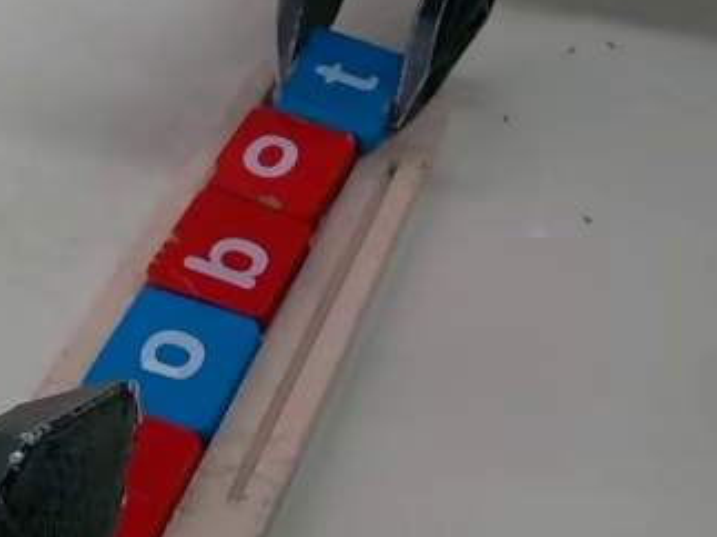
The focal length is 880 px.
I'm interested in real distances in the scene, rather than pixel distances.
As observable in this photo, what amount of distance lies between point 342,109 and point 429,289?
5.5cm

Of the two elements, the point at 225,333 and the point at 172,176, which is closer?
the point at 225,333

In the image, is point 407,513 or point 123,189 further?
point 123,189

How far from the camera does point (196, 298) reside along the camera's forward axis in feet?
0.661

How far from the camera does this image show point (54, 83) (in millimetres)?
258

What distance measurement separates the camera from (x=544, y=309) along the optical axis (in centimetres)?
21.3

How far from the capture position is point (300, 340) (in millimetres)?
201

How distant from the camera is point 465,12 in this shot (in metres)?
0.231

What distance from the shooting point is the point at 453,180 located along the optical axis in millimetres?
240

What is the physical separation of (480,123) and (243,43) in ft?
0.253

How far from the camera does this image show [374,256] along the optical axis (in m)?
0.217

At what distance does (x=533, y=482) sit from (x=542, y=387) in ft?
0.081

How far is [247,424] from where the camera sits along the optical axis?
18.6 centimetres

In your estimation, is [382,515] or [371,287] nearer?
[382,515]

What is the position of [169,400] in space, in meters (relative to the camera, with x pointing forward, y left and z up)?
(0.184, 0.040, -0.028)

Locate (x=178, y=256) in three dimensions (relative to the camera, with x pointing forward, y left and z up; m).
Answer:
(0.207, 0.042, 0.003)

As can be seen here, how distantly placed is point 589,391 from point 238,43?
151 millimetres

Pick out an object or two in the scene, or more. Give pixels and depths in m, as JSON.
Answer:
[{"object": "wooden tray", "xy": [316, 325], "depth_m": 0.205}, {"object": "letter blocks", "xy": [234, 249], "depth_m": 0.209}]
